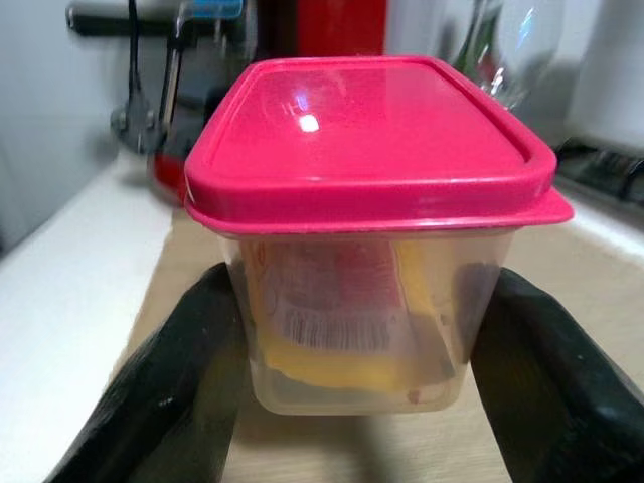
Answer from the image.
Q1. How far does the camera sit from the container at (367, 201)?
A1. 6.4 cm

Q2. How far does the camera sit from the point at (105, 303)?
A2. 21.9 cm

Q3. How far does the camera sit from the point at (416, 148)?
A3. 7.5 cm

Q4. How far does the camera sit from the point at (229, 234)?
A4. 6.7 cm

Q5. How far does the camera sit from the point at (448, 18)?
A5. 45.4 cm

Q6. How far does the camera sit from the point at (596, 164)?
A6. 43.0 cm

